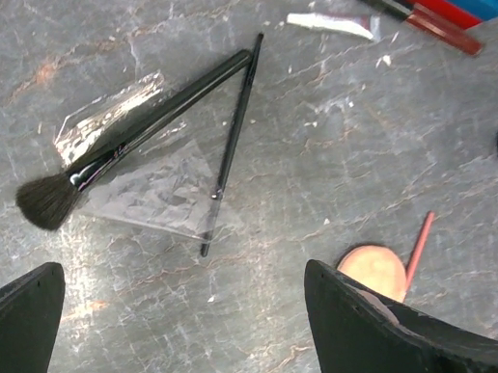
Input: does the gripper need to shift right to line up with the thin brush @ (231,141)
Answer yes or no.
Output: Yes
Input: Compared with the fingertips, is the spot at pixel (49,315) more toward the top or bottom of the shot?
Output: Bottom
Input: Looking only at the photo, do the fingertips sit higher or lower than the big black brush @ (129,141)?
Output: Lower
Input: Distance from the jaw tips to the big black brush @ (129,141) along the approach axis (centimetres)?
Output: Roughly 14.4 centimetres
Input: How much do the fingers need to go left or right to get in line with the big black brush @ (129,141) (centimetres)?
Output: Left: 3.7 centimetres
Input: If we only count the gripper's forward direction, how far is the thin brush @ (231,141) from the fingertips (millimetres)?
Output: Roughly 154 millimetres
